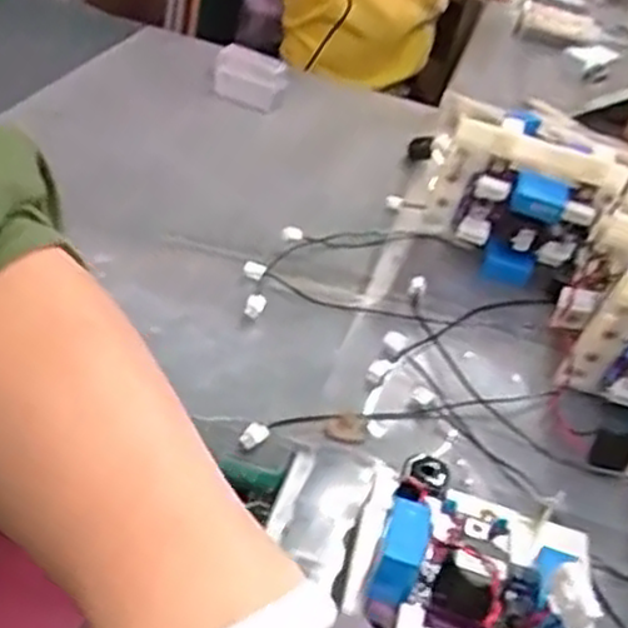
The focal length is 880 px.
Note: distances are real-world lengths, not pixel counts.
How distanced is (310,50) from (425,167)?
62.0cm

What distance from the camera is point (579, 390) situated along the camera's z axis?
23.21 inches

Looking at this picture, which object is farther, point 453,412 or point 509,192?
point 509,192

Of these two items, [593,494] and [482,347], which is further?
[482,347]

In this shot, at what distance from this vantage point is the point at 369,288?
2.130ft

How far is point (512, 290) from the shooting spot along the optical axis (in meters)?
0.678

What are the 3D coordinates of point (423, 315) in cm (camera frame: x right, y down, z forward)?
(7.6, 0.2, 62.0)

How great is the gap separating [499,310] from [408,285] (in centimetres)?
6.9

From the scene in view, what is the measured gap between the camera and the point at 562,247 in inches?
26.98

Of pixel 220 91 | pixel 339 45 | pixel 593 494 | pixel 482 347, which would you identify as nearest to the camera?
pixel 593 494

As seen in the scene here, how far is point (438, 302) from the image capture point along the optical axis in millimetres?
644

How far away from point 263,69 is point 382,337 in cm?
44.9

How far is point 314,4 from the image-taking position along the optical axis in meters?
1.342

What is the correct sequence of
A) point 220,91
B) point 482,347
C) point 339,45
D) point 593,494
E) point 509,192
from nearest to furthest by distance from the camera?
point 593,494 < point 482,347 < point 509,192 < point 220,91 < point 339,45

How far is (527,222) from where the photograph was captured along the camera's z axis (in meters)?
0.657

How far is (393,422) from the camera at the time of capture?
528 mm

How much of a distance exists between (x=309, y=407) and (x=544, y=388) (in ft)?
0.545

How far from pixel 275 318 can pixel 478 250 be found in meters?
0.202

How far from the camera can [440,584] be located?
367 mm

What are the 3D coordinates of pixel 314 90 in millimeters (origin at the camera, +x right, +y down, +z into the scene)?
(0, -223, 897)

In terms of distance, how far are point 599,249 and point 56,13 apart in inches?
28.77

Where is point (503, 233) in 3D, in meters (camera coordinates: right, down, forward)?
(0.145, -0.061, 0.686)

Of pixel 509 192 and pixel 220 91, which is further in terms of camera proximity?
pixel 220 91
